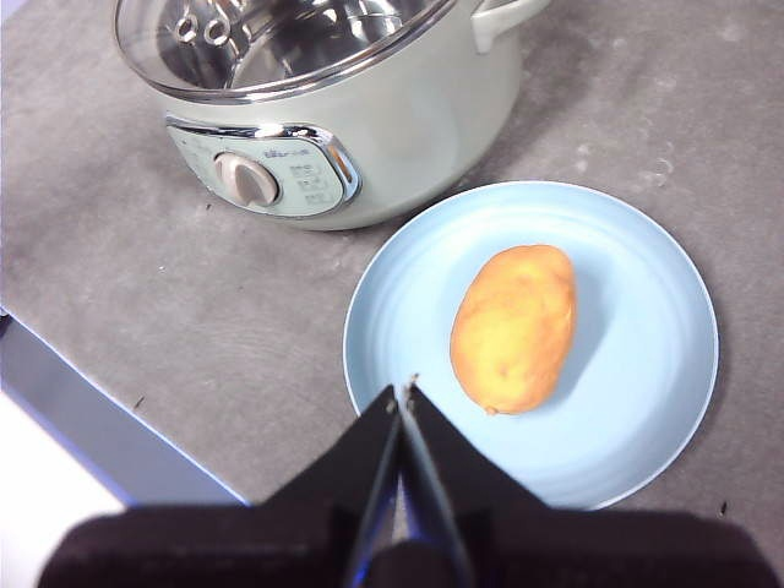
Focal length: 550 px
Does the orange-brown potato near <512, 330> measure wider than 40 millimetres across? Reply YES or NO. YES
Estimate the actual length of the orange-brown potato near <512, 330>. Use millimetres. 86 millimetres or so.
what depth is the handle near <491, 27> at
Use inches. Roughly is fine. Roughly 12 inches.
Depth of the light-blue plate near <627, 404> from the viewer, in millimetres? About 292 millimetres from the camera.
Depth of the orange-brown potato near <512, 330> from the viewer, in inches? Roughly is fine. The camera is 11 inches from the orange-brown potato near <512, 330>.
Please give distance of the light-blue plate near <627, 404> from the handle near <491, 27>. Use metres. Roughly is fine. Just about 0.21 metres.
